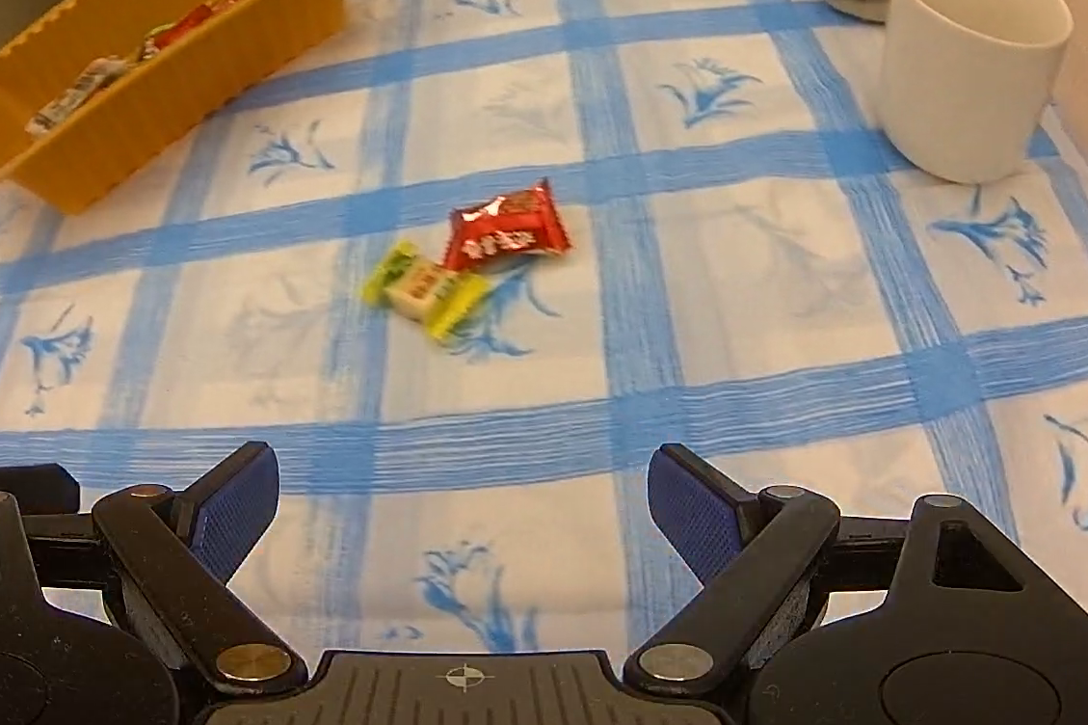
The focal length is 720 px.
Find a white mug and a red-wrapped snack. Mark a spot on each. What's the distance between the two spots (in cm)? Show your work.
White mug: pixel (982, 86), depth ≈ 21.9 cm
Red-wrapped snack: pixel (521, 221), depth ≈ 28.7 cm
Difference in the image plane ≈ 18.5 cm
Depth difference = 28.7 - 21.9 = 6.8 cm
Distance = √(difference in the image plane² + depth difference²) = √(18.5² + 6.8²) = 19.7 cm
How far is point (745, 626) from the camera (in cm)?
6.2
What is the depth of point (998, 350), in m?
0.21
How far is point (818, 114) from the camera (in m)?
0.31
